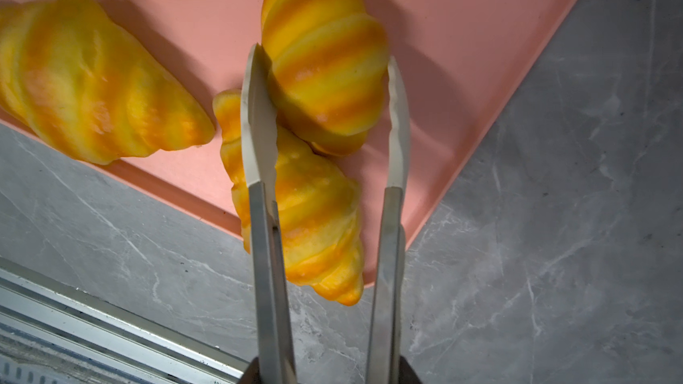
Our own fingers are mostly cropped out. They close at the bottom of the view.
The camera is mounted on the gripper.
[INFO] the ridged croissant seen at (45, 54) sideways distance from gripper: left 13.3 centimeters
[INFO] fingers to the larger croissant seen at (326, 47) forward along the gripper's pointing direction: 8.1 centimeters
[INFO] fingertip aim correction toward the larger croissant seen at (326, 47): right 0.1 centimeters, then up 9.6 centimeters
